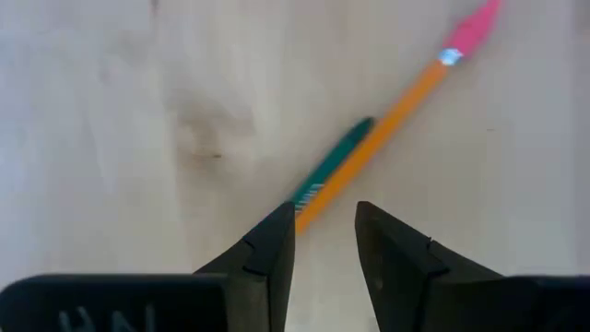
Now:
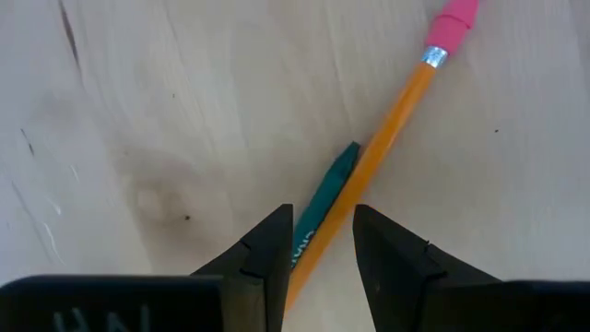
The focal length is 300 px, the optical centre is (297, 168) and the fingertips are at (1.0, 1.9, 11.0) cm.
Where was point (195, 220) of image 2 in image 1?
[225, 159]
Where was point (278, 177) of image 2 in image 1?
[300, 133]
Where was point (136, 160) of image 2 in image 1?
[184, 98]
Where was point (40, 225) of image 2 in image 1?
[91, 145]
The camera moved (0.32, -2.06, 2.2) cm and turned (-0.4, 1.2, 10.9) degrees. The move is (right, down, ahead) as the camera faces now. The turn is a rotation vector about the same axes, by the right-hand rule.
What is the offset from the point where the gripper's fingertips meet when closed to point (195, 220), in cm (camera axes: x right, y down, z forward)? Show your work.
Same point in image 1: (225, 159)
Lens distortion: small
Corrected for the turn = (225, 159) rotated by (0.4, -1.2, -10.9) degrees = (218, 171)
Disparity in y = 171 - 220 = -49 px
Pixels from centre = 171 - 168 = 3 px
Depth = (focal length * move down - pixels from centre * move ahead) / disparity = (300 * (-2.06) - 3 * 2.2) / (-49) = (-618 - 6.6) / (-49) = -624.6 / (-49) = 12.7 cm
Right of the camera = (x - centre x) * depth / focal length = (195 - 297) * 12.7 / 300 = -4.3 cm
Down from the camera = (y - centre y) * depth / focal length = (220 - 168) * 12.7 / 300 = 2.2 cm
From the fingertips = (right, down, depth) - fingertips = (-4.3, 2.2, 12.7) - (1.0, 1.9, 11.0) = (-5.3, 0.3, 1.7) cm
Between the fingers? no
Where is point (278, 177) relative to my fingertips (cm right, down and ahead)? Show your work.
Same point in image 1: (300, 133)
Lens distortion: small
Corrected for the turn = (300, 133) rotated by (0.4, -1.2, -10.9) degrees = (287, 132)
Disparity in y = 132 - 177 = -45 px
Pixels from centre = 132 - 168 = -36 px
Depth = (focal length * move down - pixels from centre * move ahead) / disparity = (300 * (-2.06) - (-36) * 2.2) / (-45) = (-618 - (-79.2)) / (-45) = -538.8 / (-45) = 12.0 cm
Right of the camera = (x - centre x) * depth / focal length = (278 - 297) * 12.0 / 300 = -0.8 cm
Down from the camera = (y - centre y) * depth / focal length = (177 - 168) * 12.0 / 300 = 0.4 cm
From the fingertips = (right, down, depth) - fingertips = (-0.8, 0.4, 12.0) - (1.0, 1.9, 11.0) = (-1.8, -1.5, 1.0) cm
Between the fingers? no
